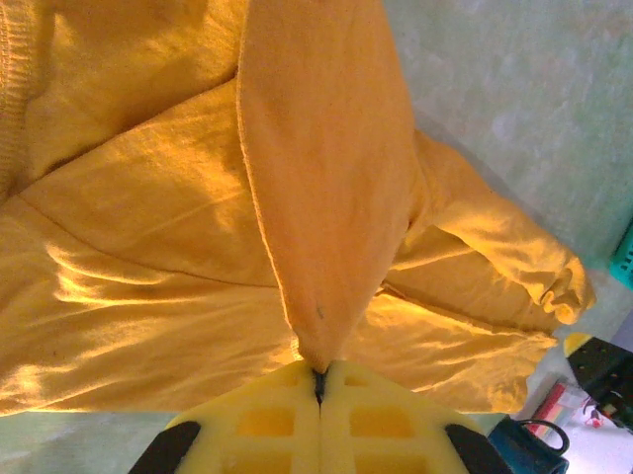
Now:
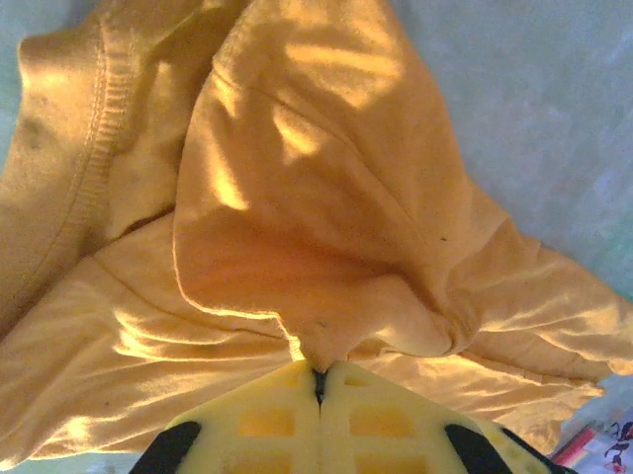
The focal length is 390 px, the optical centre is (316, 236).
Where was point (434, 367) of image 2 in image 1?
[382, 316]
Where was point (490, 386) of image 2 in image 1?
[443, 337]
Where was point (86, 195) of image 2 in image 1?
[6, 138]
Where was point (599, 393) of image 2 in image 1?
[554, 343]
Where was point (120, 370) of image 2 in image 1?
[64, 318]
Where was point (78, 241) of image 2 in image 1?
[4, 183]
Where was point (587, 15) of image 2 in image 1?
out of view
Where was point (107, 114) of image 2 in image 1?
[13, 60]
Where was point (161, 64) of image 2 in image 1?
[57, 15]
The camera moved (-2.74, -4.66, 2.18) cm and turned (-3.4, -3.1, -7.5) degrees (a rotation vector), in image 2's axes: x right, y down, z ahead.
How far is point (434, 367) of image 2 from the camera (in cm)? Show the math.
In image 1: (382, 316)
Lens distortion: small
With the camera's turn undone = (382, 316) rotated by (3.4, 3.1, 7.5) degrees = (393, 302)
Disparity in y = 302 - 367 = -65 px
Pixels from centre = 302 - 236 = 66 px
Depth = (focal length * move down - pixels from centre * move ahead) / disparity = (390 * (-4.66) - 66 * 2.18) / (-65) = (-1817.4 - 143.88) / (-65) = -1961.28 / (-65) = 30.2 cm
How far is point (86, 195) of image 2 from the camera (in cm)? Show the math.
In image 1: (6, 138)
Lens distortion: small
With the camera's turn undone = (6, 138) rotated by (3.4, 3.1, 7.5) degrees = (50, 80)
Disparity in y = 80 - 195 = -115 px
Pixels from centre = 80 - 236 = -156 px
Depth = (focal length * move down - pixels from centre * move ahead) / disparity = (390 * (-4.66) - (-156) * 2.18) / (-115) = (-1817.4 - (-340.08)) / (-115) = -1477.32 / (-115) = 12.8 cm
